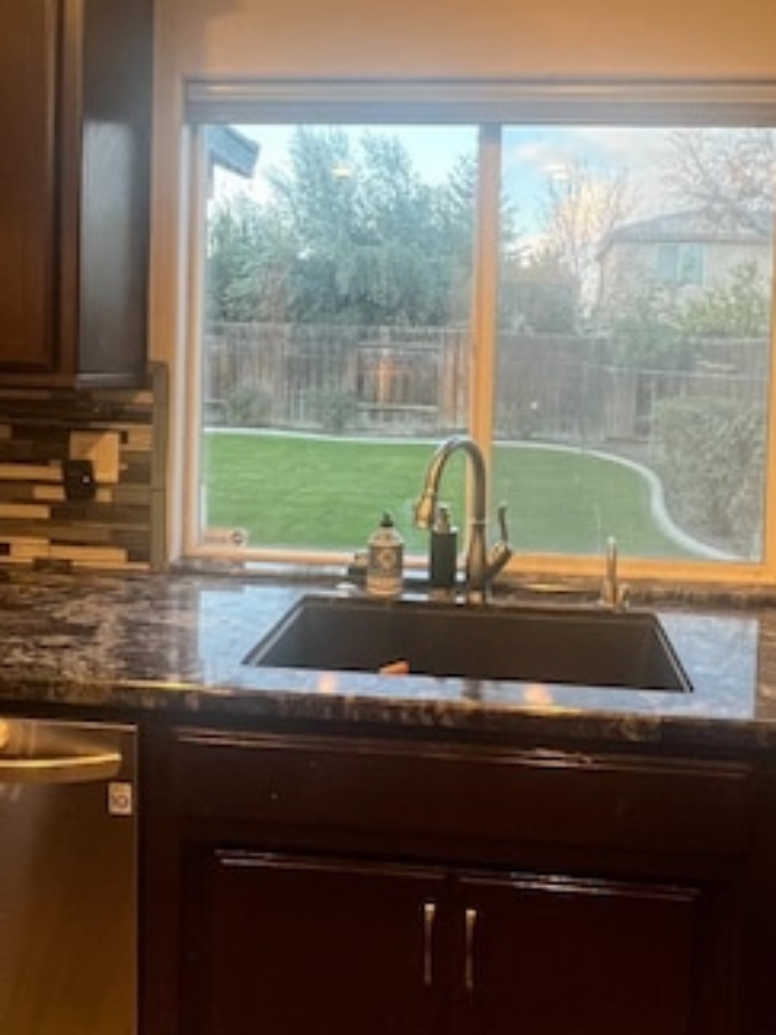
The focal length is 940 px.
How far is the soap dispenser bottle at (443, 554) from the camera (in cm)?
206.8
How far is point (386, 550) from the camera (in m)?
2.053
